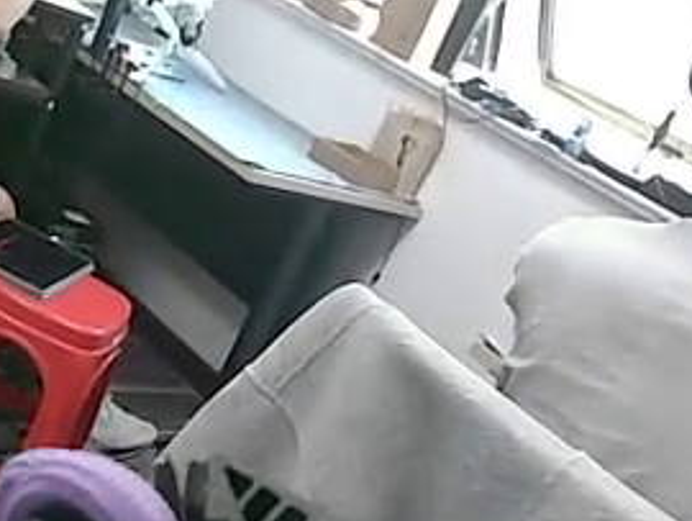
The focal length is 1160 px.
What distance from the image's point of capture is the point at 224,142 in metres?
2.04

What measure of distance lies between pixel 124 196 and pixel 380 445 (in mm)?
1908

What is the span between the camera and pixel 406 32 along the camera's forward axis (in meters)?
2.53

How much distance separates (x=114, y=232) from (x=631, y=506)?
2.02m

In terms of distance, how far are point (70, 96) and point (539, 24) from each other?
0.95 m

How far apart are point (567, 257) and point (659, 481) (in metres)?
0.19

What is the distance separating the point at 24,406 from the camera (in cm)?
187.4

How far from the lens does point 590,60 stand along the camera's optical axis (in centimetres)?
231.8

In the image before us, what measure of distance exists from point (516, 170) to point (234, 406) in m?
1.55

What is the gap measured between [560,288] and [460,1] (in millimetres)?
1651

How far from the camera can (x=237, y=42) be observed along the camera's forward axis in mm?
2765

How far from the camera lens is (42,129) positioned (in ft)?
6.74

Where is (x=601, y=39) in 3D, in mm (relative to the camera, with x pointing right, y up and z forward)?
(493, 428, 2307)

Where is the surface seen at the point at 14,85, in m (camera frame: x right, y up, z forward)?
(-0.548, 0.288, 1.884)

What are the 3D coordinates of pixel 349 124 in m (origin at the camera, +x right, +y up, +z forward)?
(0.008, 0.297, 2.540)

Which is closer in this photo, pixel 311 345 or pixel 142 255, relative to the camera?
pixel 311 345

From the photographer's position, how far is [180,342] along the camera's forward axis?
7.876 ft

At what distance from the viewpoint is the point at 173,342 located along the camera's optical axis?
2.41 meters

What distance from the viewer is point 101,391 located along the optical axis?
1.72 meters
